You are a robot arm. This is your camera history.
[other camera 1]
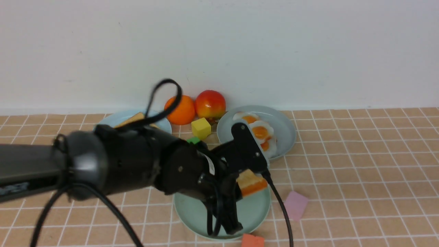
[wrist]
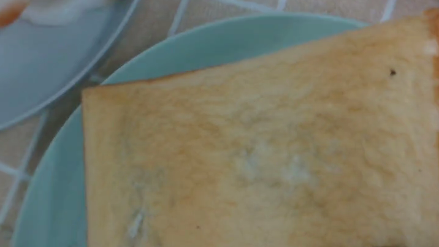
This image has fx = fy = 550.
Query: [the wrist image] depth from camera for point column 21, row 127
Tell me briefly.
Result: It's roughly 0.239m from the lens.
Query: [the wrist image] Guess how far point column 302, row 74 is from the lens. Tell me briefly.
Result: I'd say 0.133m.
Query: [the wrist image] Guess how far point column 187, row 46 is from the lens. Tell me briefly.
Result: Approximately 0.210m.
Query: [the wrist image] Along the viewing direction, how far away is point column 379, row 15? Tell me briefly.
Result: Somewhere near 0.214m.
